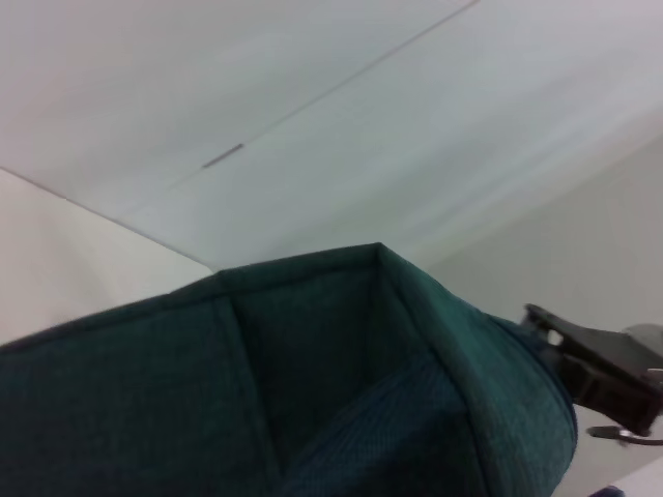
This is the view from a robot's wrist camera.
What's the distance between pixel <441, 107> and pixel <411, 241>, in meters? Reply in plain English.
They're about 0.545 m apart.
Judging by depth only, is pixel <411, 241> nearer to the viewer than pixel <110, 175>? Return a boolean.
false
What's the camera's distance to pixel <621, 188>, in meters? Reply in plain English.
Around 1.507 m.
